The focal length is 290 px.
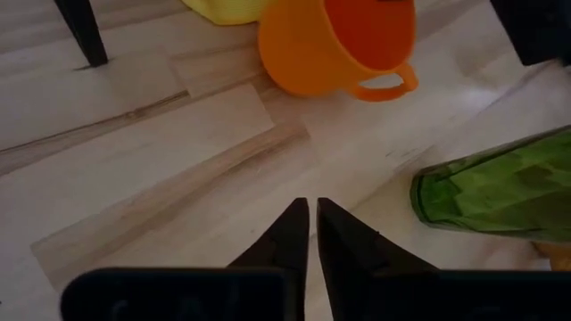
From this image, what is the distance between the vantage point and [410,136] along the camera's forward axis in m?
0.302

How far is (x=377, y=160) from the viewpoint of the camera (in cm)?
27.9

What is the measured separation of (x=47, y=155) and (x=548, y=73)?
63.4 cm

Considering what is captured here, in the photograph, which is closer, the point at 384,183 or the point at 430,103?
the point at 384,183

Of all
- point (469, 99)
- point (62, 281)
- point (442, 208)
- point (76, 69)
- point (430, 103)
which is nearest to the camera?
point (62, 281)

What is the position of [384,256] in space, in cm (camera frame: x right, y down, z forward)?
(2.1, 2.0, 6.3)

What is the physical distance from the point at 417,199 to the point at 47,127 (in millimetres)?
300

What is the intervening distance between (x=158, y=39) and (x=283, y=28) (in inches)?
3.83

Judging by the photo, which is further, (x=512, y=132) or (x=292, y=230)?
(x=512, y=132)

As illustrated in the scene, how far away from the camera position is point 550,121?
424 mm

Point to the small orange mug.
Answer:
(335, 40)

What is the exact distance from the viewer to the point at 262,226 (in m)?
0.222

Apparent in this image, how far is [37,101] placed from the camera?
0.584 ft

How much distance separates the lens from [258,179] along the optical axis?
0.743ft

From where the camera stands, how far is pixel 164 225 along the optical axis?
0.194 metres

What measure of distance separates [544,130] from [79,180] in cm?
55.7

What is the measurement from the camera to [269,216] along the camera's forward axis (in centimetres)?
22.5

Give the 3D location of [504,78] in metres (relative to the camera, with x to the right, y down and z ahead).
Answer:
(0.300, -0.119, 0.395)
